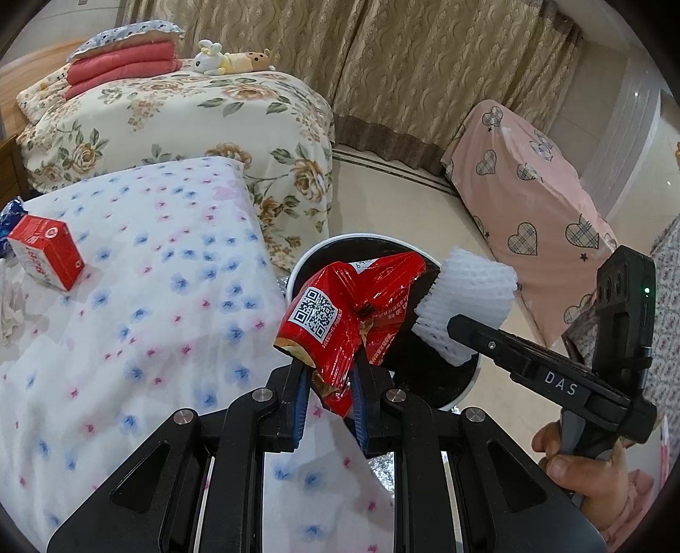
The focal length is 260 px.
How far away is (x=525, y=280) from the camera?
1.086 m

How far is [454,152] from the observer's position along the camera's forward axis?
1.613 meters

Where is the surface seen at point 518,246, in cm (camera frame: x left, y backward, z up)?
(-101.1, -111.4, 17.5)

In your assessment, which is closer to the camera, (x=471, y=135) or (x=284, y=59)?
(x=284, y=59)

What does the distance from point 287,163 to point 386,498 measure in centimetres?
74.9

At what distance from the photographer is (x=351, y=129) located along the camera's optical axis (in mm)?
1653

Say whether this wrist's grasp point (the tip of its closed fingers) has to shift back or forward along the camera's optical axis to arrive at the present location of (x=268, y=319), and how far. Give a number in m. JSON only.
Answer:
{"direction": "forward", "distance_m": 0.038}

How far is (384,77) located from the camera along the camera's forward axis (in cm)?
134.5

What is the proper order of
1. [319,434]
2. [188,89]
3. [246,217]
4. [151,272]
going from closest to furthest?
1. [319,434]
2. [151,272]
3. [246,217]
4. [188,89]

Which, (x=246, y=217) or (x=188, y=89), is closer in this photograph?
(x=246, y=217)

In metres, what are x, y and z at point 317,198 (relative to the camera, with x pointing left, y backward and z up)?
(0.031, -0.749, 0.238)

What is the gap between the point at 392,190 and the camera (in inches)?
57.92

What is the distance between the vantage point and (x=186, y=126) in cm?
59.6

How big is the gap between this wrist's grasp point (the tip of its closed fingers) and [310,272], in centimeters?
12.6

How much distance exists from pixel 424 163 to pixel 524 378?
2079mm

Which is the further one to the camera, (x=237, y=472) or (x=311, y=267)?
(x=311, y=267)

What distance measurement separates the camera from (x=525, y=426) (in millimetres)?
674

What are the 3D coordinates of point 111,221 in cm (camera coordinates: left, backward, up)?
(20.9, -18.5, 5.6)

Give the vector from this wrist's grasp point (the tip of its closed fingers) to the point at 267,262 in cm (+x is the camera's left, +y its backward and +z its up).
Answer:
(4.8, -7.5, 4.8)

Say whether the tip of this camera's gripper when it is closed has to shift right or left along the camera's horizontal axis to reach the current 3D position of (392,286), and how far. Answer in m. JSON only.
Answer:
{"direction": "right", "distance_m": 0.028}

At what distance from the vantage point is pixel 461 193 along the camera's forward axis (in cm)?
157.4

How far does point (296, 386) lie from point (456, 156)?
79.63 inches

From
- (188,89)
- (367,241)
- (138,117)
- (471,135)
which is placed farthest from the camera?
(471,135)

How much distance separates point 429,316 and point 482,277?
48 millimetres

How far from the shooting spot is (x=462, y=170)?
155.1 cm

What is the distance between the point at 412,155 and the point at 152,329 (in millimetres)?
2057

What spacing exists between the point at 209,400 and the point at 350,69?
1848 millimetres
